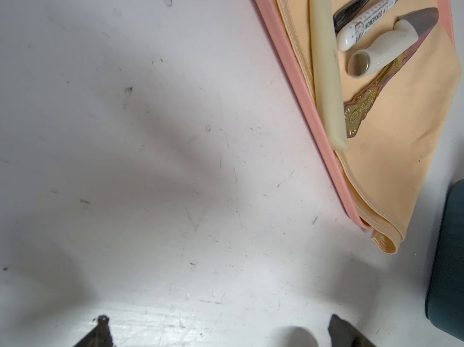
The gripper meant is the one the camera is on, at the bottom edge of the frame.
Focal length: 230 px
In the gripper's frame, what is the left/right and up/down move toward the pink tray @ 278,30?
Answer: 3.5 cm right, 11.2 cm up
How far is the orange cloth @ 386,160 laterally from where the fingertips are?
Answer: 16.1 cm right
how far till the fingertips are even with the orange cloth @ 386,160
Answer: roughly 15.6 cm
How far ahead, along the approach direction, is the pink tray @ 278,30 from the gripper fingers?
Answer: roughly 11.0 cm
